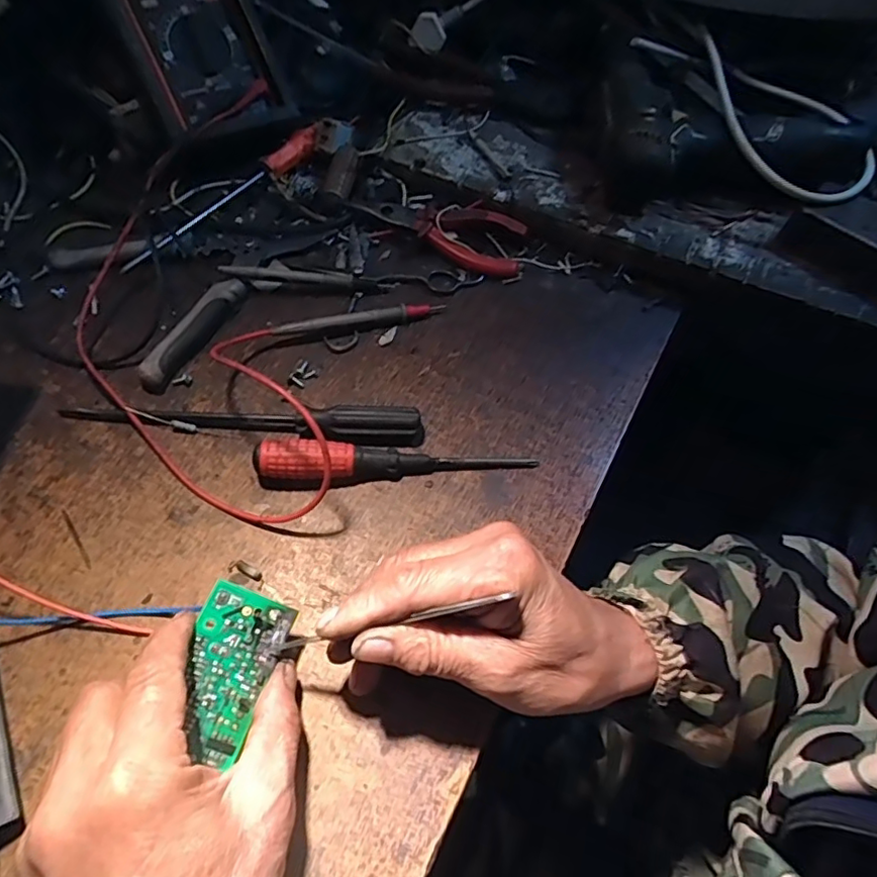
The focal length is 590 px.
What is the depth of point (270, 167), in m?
0.46
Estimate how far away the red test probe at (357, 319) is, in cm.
41.8
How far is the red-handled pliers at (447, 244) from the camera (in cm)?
46.7
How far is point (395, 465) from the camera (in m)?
0.34
